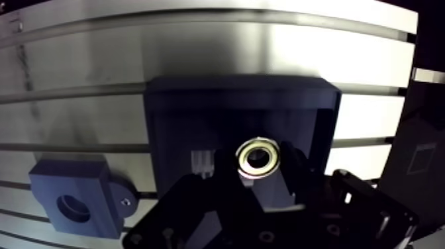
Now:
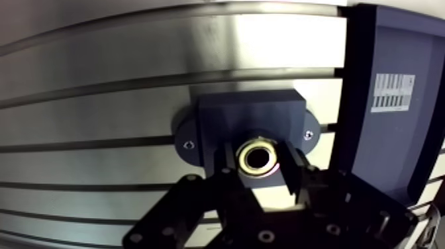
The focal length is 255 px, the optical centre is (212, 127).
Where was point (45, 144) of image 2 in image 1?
out of view
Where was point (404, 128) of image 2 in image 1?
hidden
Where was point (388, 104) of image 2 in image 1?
hidden
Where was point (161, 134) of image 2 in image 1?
[27, 183]
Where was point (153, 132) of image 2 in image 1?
[22, 180]
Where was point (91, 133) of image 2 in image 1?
out of view
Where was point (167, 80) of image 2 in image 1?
[23, 145]
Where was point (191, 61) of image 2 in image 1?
[29, 135]
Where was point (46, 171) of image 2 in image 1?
out of view
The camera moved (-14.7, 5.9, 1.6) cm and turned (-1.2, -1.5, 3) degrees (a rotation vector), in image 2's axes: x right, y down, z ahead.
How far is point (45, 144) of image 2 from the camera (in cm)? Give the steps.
Same point in image 1: out of view, so can't triangulate
Estimated depth ≈ 21.1 cm
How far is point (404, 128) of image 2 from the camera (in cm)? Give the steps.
Same point in image 1: hidden, so can't triangulate
Estimated depth ≈ 20.2 cm
